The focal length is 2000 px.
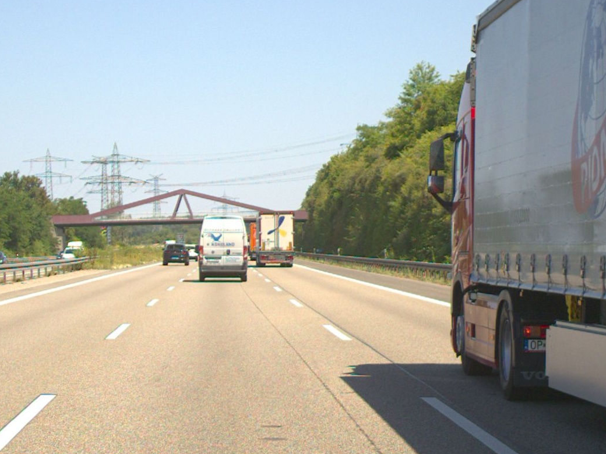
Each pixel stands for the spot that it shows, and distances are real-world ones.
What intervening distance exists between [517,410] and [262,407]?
2.38 meters

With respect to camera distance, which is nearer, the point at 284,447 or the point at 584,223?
the point at 284,447

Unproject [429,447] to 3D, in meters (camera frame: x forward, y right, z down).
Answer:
(15.21, 0.96, 1.67)

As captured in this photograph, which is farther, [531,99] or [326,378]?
[326,378]

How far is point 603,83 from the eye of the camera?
609 inches

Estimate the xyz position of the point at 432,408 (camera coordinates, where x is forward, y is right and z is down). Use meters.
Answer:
(18.77, 1.21, 1.70)

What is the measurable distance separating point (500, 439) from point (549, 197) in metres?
2.99

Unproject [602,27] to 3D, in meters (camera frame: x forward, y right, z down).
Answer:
(15.82, 2.35, -1.56)

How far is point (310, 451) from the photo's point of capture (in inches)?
585

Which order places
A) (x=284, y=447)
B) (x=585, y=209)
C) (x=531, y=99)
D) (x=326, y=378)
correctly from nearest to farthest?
(x=284, y=447), (x=585, y=209), (x=531, y=99), (x=326, y=378)

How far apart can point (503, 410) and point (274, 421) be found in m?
2.48

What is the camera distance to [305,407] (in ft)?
62.0

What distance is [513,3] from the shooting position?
66.5ft

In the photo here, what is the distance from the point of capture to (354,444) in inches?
603

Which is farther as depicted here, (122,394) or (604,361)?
(122,394)

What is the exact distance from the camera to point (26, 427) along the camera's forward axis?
16.5 metres

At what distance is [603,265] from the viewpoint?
594 inches

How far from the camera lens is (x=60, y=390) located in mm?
20556

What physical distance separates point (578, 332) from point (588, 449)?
2502 mm

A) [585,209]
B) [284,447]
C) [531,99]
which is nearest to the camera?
[284,447]

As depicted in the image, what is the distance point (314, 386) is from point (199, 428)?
462 cm

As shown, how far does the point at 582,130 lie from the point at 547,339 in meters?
2.64

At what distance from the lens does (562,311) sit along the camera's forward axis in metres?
18.1
